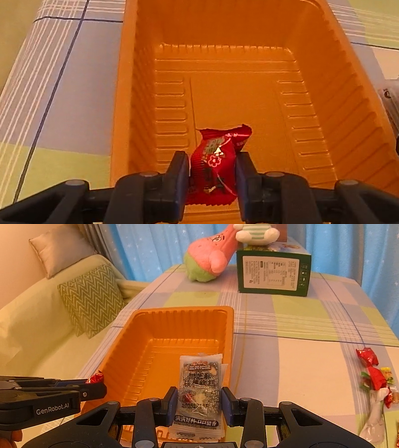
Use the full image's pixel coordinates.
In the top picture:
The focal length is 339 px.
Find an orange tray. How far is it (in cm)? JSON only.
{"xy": [132, 81], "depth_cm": 24.4}
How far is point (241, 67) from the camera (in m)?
0.357
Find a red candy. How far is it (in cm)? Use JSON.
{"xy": [218, 165], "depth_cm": 14.3}
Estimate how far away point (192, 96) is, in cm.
32.3
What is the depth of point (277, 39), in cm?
37.9
